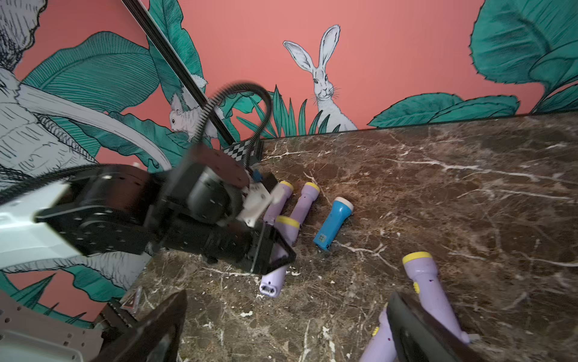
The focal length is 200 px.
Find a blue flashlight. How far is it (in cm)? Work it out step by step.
Location: (342, 209)
Endpoints: (321, 248), (346, 200)
Size in the image = √((346 - 321)² + (248 - 200)²) = 54 px
Real size ≈ 11.6 cm
Depth = focal length × real size / size in the image = 200 × 11.6 / 54 = 43.0 cm
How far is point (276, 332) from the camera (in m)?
0.40
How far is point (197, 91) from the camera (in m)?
0.85
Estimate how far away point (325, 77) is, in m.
0.62
